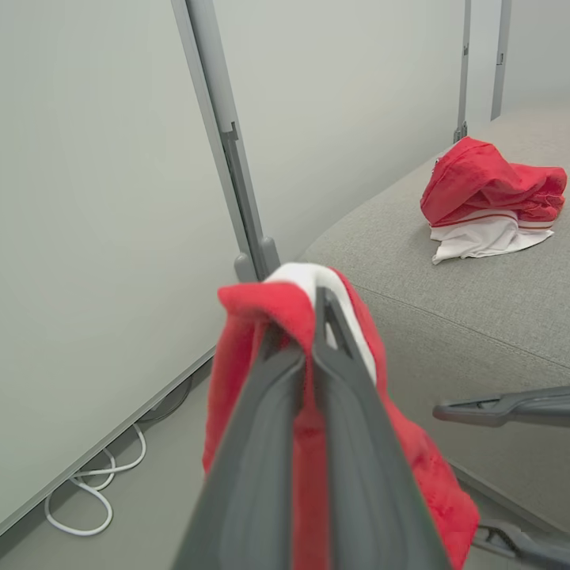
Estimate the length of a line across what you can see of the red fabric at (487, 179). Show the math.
True size ≈ 17.1 cm
Edges: (428, 183), (566, 176)
Size in the image = √((566 − 428)² + (183 − 176)²) = 138 px
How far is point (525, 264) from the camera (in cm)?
46.0
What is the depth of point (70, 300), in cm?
57.8
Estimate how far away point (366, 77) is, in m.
0.984
